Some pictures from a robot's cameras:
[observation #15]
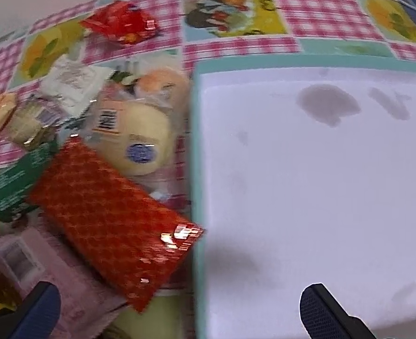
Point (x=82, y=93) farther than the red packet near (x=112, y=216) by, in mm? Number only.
104

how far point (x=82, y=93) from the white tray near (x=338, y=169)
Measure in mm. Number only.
247

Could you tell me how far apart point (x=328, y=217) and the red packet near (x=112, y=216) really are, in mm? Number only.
143

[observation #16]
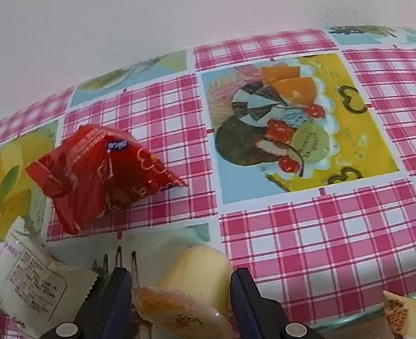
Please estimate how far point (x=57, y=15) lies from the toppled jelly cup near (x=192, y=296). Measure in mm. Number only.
265

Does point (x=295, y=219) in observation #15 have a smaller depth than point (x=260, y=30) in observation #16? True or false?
True.

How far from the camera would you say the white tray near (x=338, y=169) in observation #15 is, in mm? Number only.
203

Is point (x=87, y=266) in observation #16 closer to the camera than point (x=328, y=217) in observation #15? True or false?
True.

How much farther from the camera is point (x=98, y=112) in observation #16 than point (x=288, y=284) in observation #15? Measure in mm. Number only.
65

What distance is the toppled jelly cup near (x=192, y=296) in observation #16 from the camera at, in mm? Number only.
102

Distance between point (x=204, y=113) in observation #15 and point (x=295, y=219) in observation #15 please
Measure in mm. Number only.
112

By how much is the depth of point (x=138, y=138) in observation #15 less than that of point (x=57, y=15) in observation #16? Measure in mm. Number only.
32

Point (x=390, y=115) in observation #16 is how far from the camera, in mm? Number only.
177

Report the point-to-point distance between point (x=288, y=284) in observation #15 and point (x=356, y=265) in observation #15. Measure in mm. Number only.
49

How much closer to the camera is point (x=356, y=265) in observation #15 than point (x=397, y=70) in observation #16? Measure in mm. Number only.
30

